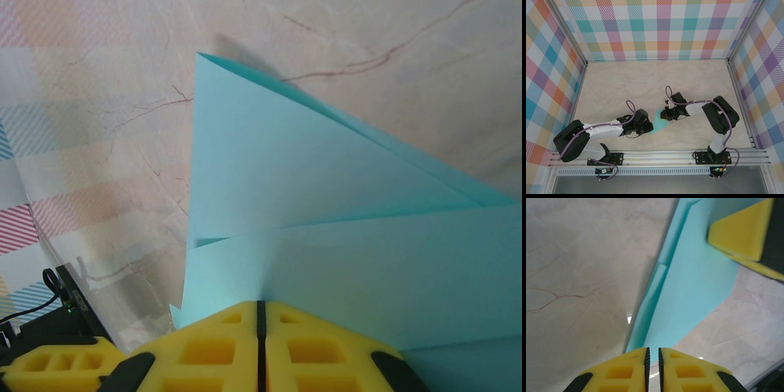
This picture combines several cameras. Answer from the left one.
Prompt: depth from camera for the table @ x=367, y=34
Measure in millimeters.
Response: Looks like 49 mm.

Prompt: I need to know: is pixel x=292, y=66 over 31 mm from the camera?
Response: Yep

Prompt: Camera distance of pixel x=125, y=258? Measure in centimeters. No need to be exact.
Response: It's about 19 cm away.

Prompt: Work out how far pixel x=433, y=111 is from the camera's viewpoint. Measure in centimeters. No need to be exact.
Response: 5 cm, roughly.

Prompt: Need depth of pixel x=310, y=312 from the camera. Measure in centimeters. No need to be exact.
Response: It's about 8 cm away.

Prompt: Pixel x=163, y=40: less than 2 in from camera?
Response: Nope

